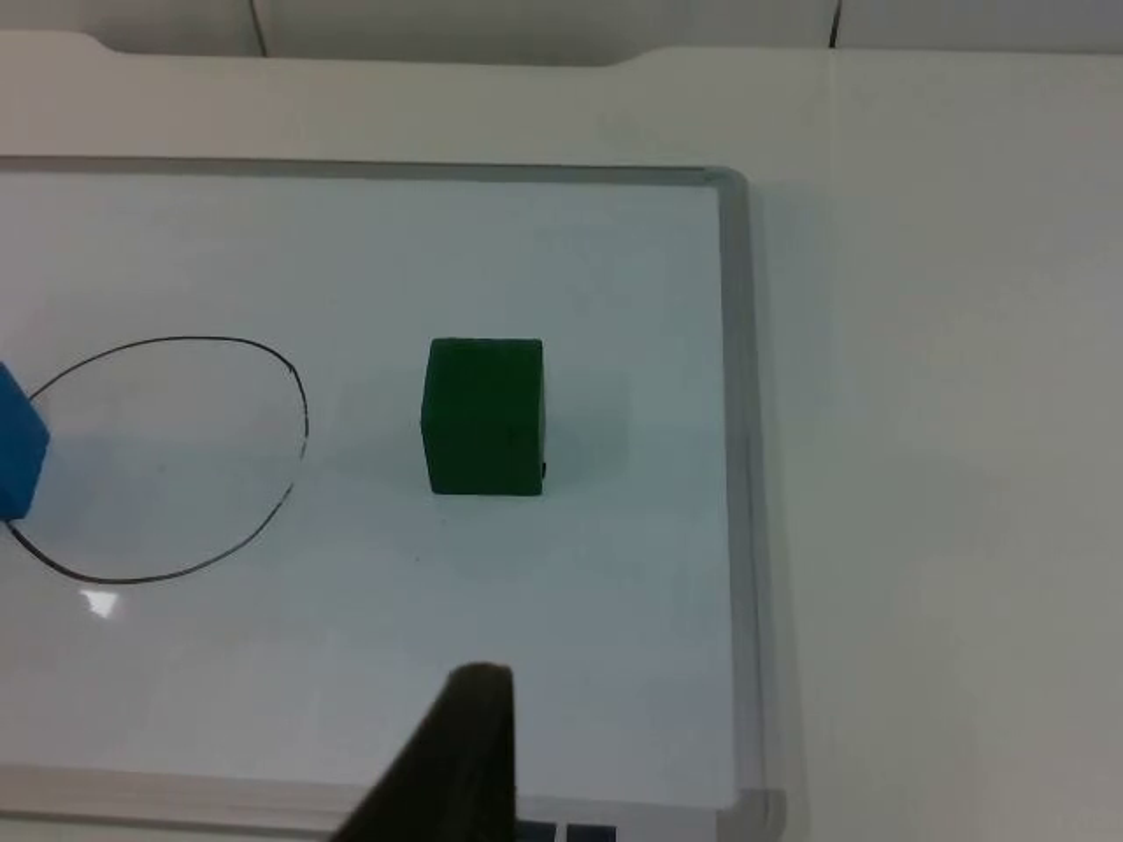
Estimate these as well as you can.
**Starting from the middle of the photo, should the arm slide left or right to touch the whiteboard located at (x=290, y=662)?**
left

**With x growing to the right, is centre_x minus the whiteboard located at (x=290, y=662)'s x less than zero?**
no

